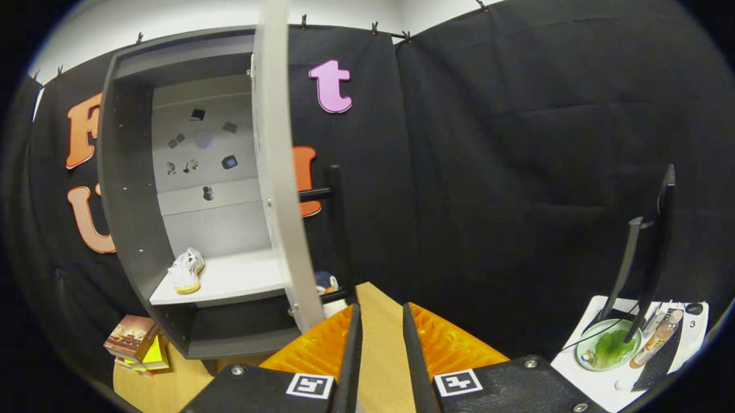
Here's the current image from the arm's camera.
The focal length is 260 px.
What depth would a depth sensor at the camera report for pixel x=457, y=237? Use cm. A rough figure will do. I'd estimate 117 cm.
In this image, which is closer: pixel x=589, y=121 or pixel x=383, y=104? pixel x=589, y=121
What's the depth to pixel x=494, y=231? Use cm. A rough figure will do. It's about 99 cm away.
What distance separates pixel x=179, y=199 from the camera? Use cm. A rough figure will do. About 61 cm.
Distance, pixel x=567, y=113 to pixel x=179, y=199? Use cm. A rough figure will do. Straight line: 122 cm.
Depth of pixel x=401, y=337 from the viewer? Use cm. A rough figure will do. Looks like 68 cm.
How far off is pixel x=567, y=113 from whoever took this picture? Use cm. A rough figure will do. The depth is 62 cm.
